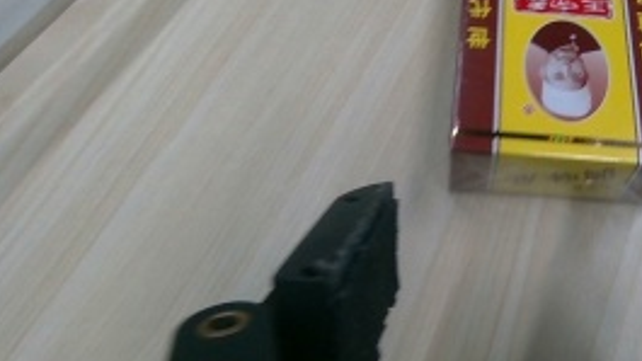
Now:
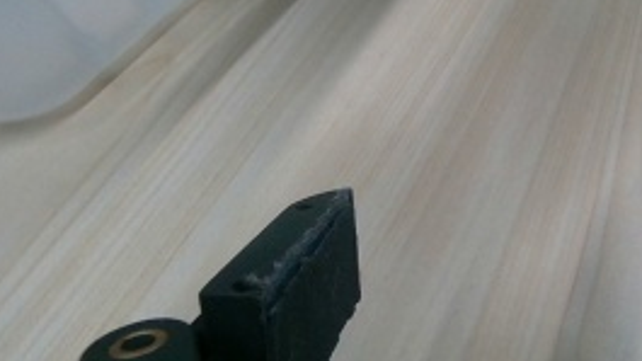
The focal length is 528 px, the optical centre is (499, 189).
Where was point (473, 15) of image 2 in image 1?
[384, 35]
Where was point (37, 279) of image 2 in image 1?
out of view
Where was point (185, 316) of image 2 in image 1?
out of view
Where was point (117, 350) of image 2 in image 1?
on the gripper
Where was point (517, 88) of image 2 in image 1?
[429, 131]
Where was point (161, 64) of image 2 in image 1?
[2, 110]
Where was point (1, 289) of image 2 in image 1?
out of view
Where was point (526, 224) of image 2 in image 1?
[430, 307]
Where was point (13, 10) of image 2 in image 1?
out of view
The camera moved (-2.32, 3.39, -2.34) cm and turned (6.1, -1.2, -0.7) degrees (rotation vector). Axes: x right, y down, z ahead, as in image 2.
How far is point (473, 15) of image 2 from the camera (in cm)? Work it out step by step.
In image 1: (384, 35)
Lens distortion: small
Without the rotation = (384, 35) rotated by (-6.1, 1.2, 0.7) degrees = (400, 94)
Shift in y = 94 − 15 = 79 px
Pixels from centre = 94 − 189 = -95 px
Depth = (focal length × move down − pixels from centre × move ahead) / shift = (528 × 3.39 − (-95) × (-2.34)) / 79 = (1789.92 − 222.3) / 79 = 1567.62 / 79 = 19.8 cm
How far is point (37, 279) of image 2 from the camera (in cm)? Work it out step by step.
In image 1: out of view, so can't triangulate
Depth by eye ≈ 13.5 cm
